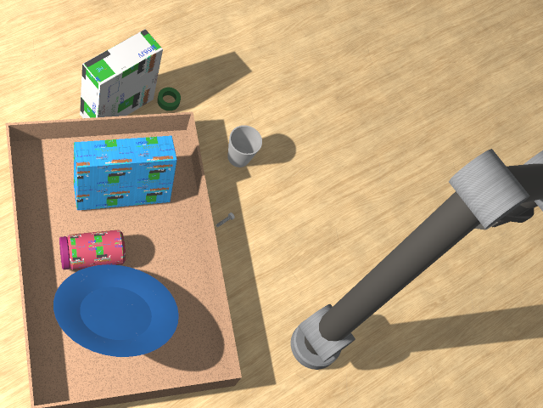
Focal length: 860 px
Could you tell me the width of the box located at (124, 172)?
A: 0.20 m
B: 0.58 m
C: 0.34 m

A

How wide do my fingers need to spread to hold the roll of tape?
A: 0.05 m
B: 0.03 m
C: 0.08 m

A

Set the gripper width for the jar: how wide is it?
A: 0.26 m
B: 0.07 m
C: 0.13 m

B

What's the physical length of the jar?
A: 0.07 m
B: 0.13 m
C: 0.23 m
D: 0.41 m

B

